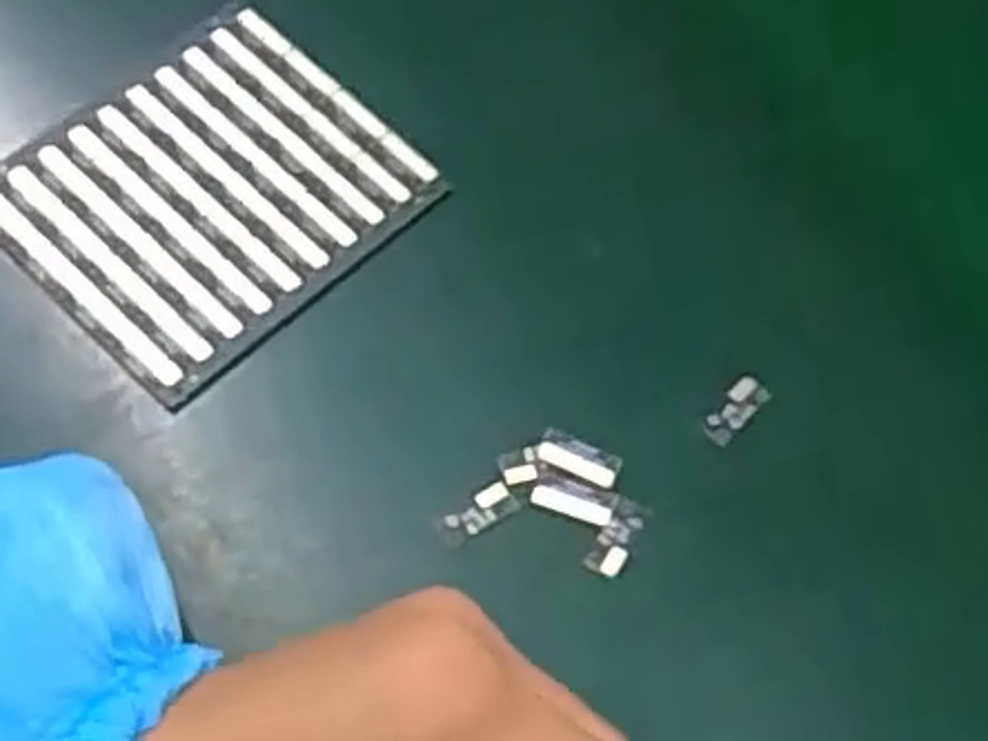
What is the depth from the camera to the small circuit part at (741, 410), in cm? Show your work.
Edge pixels: (760, 381), (709, 441)
Actual size across the line of sight: about 2.0 cm
Apparent size = sqrt((760 - 709)^2 + (441 - 381)^2) = 79 px
Focal length: about 1320 px
Distance = focal length * actual size / apparent size = 1320 * 2.0 / 79 = 33.4 cm
